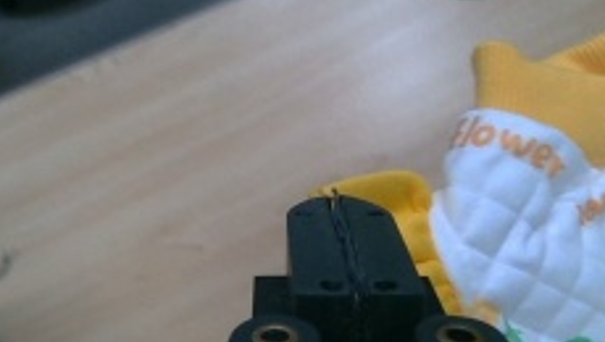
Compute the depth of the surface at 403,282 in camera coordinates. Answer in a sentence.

Along the camera's viewing axis, the surface at 403,282 is 8.2 cm out.

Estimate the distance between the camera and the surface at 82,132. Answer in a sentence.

The distance between the camera and the surface at 82,132 comes out to 33.3 cm.

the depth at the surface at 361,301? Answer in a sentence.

In this image, the depth of the surface at 361,301 is roughly 7.8 cm.

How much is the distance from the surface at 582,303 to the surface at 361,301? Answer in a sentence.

The segment joining the surface at 582,303 and the surface at 361,301 has a length of 11.6 cm.

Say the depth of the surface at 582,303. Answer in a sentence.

From where the picture was taken, the surface at 582,303 is about 16.7 cm away.

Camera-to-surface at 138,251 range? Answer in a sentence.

The camera depth at the surface at 138,251 is 26.5 cm.

